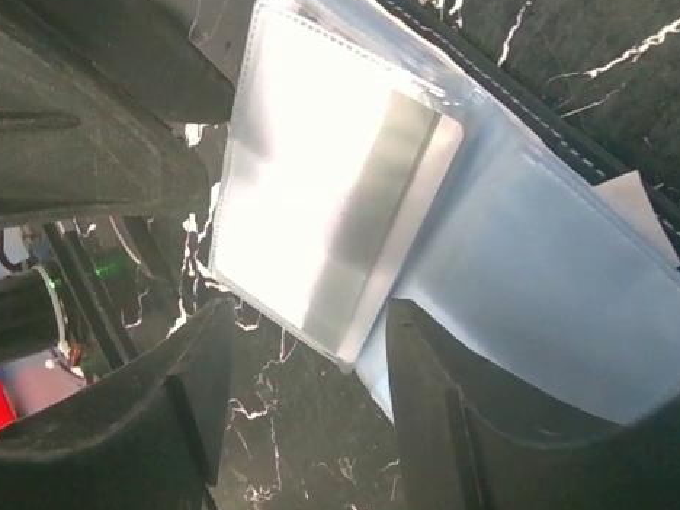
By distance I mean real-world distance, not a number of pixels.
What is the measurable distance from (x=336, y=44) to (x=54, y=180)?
7.3 cm

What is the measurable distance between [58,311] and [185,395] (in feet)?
1.321

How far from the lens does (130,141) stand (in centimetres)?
14.2

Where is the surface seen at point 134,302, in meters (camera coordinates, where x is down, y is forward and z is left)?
(0.028, 0.363, 0.120)

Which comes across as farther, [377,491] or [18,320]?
[18,320]

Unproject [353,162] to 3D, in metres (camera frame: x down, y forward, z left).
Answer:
(-0.023, 0.154, -0.003)

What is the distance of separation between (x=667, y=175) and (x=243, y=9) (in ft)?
0.466

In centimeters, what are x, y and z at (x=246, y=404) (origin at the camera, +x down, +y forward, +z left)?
(6.6, 28.1, 4.2)

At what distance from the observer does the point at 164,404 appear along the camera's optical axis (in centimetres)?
8.3

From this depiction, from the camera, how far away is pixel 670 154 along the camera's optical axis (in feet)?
0.372

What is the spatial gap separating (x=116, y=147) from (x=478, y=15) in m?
0.086

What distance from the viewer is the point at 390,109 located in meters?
0.141

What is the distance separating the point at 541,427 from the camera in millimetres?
71

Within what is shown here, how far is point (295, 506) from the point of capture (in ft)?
0.884

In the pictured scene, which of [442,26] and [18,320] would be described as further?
[18,320]

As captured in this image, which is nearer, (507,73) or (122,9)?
(507,73)

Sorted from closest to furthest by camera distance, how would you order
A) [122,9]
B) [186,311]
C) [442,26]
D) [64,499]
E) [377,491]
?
[64,499]
[442,26]
[122,9]
[377,491]
[186,311]

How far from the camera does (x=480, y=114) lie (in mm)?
132

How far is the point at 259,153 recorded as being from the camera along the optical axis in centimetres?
17.6

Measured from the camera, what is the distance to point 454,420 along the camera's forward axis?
8.0 cm

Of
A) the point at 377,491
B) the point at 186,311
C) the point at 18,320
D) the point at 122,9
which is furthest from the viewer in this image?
the point at 18,320

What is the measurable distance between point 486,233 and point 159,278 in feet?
0.697

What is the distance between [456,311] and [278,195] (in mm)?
61
